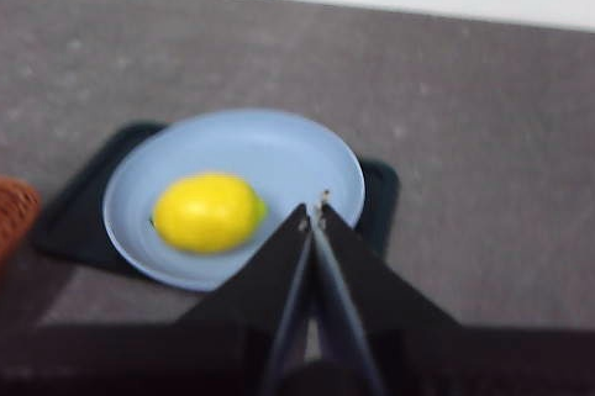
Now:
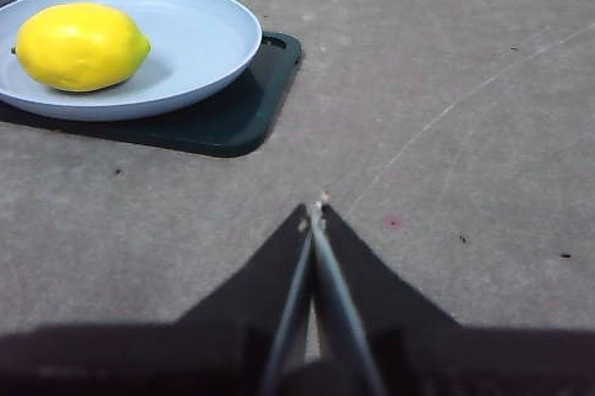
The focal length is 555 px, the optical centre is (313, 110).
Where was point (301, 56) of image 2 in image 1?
[398, 186]
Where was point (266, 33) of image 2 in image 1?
[363, 163]
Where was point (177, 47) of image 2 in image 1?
[284, 185]
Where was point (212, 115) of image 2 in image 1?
hidden
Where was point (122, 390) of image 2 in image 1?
on the gripper
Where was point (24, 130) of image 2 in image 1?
[162, 290]
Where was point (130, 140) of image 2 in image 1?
hidden
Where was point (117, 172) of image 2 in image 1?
hidden
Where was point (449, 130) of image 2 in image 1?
[549, 284]
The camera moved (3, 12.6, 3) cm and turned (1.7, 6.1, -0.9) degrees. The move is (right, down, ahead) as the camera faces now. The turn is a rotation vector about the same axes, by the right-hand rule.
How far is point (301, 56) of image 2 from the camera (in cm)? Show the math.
Same point in image 1: (398, 186)
Lens distortion: small
Without the rotation = (398, 186) rotated by (-1.7, -6.1, 0.9) degrees = (337, 203)
Parallax in y = 203 - 56 = 147 px
Pixels from centre = 203 - 110 = 93 px
Depth = (focal length × move down - pixels from centre × move ahead) / parallax = (555 × 12.6 - 93 × 3) / 147 = (6993 - 279) / 147 = 6714 / 147 = 45.7 cm
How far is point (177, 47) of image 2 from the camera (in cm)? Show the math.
Same point in image 1: (284, 185)
Lens distortion: small
Without the rotation = (284, 185) rotated by (-1.7, -6.1, 0.9) degrees = (223, 202)
Parallax in y = 202 - 47 = 155 px
Pixels from centre = 202 - 110 = 92 px
Depth = (focal length × move down - pixels from centre × move ahead) / parallax = (555 × 12.6 - 92 × 3) / 155 = (6993 - 276) / 155 = 6717 / 155 = 43.3 cm
